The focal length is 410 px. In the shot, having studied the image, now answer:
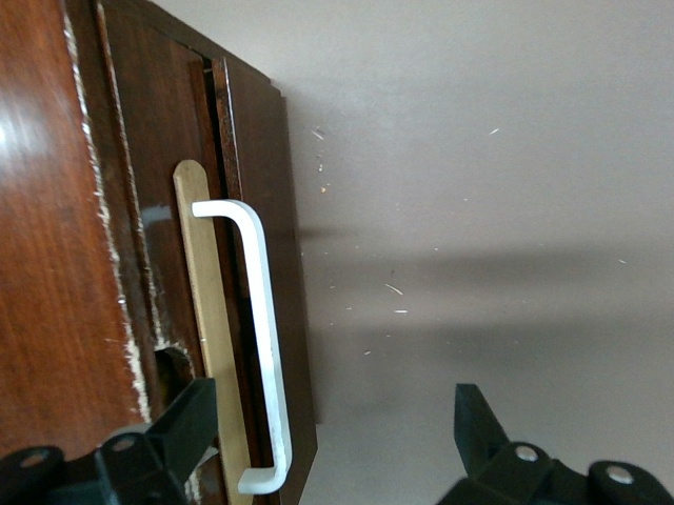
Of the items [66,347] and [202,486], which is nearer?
[66,347]

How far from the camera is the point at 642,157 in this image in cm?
29.9

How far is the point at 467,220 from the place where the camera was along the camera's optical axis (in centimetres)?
33.1

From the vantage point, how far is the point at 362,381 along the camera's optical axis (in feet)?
1.24

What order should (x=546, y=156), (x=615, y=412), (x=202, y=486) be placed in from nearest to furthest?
1. (x=202, y=486)
2. (x=546, y=156)
3. (x=615, y=412)

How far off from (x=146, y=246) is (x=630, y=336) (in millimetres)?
360

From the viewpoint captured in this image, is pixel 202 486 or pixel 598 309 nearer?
pixel 202 486

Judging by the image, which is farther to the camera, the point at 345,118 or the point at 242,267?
the point at 345,118

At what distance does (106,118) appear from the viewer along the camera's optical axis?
150 mm

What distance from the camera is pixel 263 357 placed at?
0.686 feet

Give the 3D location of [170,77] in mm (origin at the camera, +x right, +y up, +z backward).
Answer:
(-77, 81, -183)

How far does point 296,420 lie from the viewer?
322mm

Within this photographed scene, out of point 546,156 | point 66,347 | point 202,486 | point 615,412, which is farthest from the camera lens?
point 615,412

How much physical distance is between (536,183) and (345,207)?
0.15 m

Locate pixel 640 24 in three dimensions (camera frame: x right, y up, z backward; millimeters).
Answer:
(209, 162, -283)

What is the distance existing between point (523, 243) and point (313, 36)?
236mm

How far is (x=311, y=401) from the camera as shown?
37.2cm

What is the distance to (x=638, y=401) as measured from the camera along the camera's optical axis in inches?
13.28

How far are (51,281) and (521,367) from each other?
34.1 cm

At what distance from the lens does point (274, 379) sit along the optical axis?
0.21 metres

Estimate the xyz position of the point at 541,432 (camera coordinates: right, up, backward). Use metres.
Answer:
(0.179, -0.156, -0.359)

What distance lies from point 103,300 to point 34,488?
0.255ft
